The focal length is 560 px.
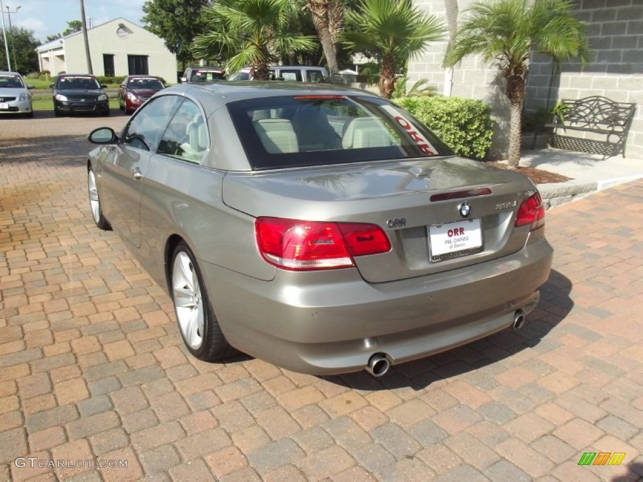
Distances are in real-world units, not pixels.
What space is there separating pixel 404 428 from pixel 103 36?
5534 centimetres

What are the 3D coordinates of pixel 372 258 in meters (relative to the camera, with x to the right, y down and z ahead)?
(0.24, 0.08, 2.65)

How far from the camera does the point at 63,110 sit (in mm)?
20281

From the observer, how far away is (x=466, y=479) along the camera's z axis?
98.6 inches

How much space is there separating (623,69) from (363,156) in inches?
334

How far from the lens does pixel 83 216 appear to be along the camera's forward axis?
22.1 feet

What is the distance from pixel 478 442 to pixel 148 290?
2895 millimetres

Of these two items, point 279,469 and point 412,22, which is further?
point 412,22

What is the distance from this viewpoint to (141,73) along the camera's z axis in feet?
177

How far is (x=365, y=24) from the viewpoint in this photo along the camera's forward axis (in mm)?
8680

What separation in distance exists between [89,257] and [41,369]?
211 centimetres

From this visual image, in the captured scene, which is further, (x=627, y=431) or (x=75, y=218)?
(x=75, y=218)

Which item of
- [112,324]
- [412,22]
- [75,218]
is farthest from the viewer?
[412,22]

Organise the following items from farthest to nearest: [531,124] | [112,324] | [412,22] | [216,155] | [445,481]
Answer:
[531,124], [412,22], [112,324], [216,155], [445,481]

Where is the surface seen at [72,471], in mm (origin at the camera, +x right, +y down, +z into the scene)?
(-1120, 1035, 2539)

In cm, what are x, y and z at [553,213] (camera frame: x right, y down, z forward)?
(282, -33, 686)

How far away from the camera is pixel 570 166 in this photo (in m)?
8.93

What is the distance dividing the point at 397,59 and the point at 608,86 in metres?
4.07

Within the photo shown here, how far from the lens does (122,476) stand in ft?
8.23

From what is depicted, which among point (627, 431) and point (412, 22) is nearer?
point (627, 431)

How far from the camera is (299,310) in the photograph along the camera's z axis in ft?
8.45

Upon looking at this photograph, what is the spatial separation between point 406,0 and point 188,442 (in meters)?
7.74

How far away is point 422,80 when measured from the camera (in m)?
12.0
